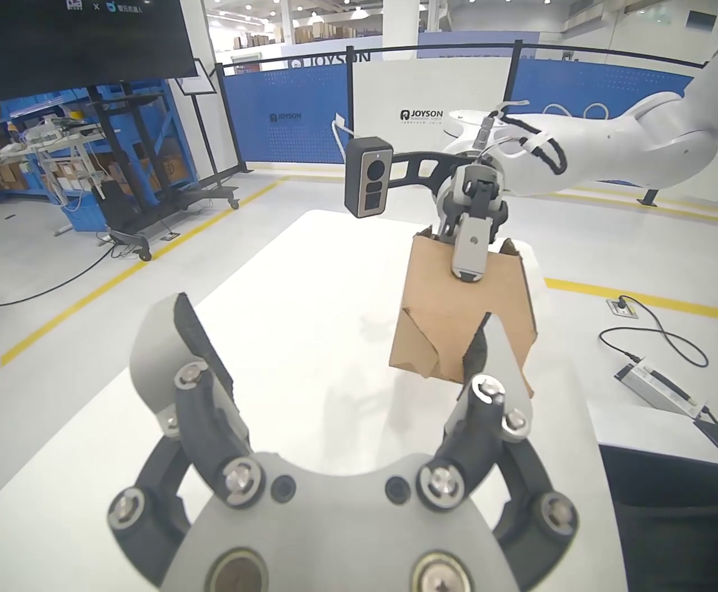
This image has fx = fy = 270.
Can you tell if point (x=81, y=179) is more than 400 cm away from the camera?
no

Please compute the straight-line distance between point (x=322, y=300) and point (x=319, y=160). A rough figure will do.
304 cm

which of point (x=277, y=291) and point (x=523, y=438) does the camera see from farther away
point (x=277, y=291)

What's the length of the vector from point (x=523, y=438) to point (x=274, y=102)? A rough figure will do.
356 cm

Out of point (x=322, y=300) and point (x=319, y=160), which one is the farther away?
point (x=319, y=160)

